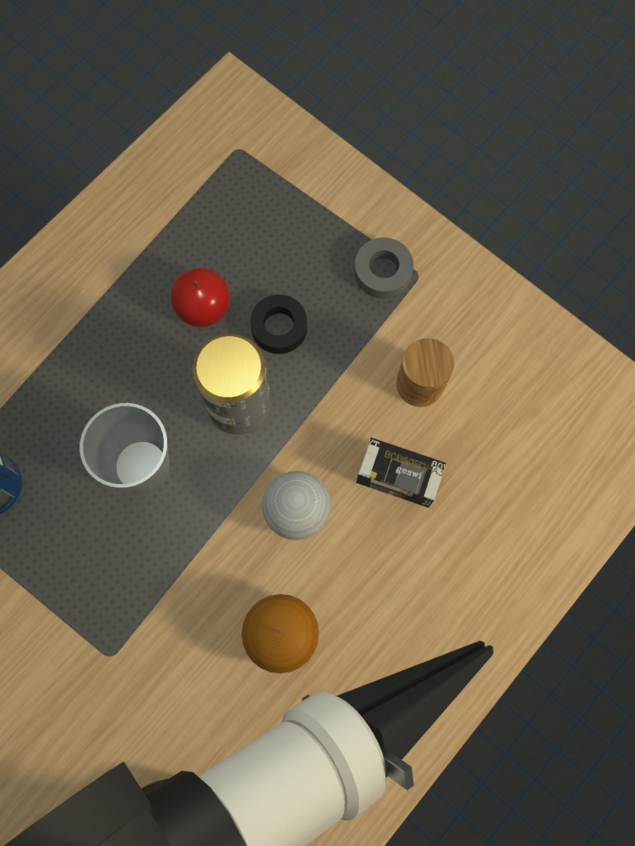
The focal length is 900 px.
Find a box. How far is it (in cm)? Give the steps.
Pixel: (400, 472)
Edge pixels: (363, 460), (438, 485)
Size in pixels = sqrt((438 - 363)^2 + (485 - 460)^2) = 79 px
True size ≈ 7.7 cm
Distance = focal length * true size / size in pixels = 900 * 7.7 / 79 = 87.7 cm
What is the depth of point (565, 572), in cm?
88.7
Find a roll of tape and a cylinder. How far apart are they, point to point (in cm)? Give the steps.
Roll of tape: pixel (274, 308), depth ≈ 94.1 cm
Cylinder: pixel (424, 372), depth ≈ 86.8 cm
Difference in the image plane ≈ 16.4 cm
Depth difference = 94.1 - 86.8 = 7.3 cm
Distance = sqrt(difference in the image plane^2 + depth difference^2) = sqrt(16.4^2 + 7.3^2) = 18.0 cm
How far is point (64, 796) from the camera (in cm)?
83.0
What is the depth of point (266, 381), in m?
0.841
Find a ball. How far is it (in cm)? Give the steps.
Pixel: (296, 505)
Edge pixels: (262, 505), (330, 505)
Size in pixels = 330 - 262 = 68 px
True size ≈ 6.4 cm
Distance = focal length * true size / size in pixels = 900 * 6.4 / 68 = 84.7 cm
